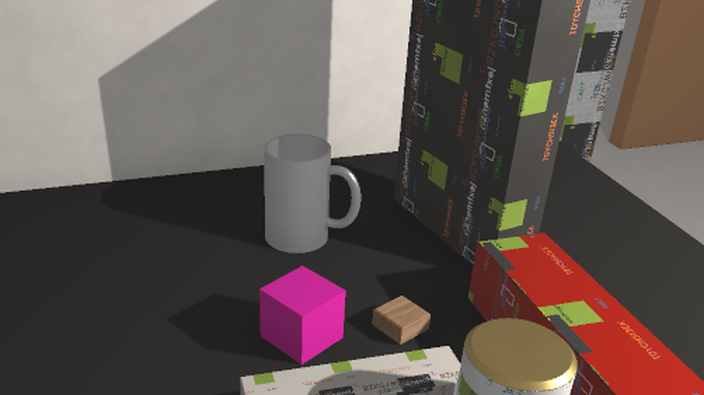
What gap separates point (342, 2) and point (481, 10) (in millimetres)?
259

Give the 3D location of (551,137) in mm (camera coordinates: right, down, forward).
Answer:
(188, -56, 712)

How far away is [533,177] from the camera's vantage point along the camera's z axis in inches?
28.57

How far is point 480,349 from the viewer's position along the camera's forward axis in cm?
49.9

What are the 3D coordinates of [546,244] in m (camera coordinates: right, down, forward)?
(0.183, 0.045, 0.706)

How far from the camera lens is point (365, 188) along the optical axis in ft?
3.07

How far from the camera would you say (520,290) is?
0.64 meters

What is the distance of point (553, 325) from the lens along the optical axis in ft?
1.96

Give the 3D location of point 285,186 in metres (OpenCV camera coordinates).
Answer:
(-0.071, -0.011, 0.754)

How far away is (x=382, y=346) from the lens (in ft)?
2.17

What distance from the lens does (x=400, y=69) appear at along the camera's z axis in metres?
0.98

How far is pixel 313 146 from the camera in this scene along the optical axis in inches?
31.55

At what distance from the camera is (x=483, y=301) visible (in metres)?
0.71
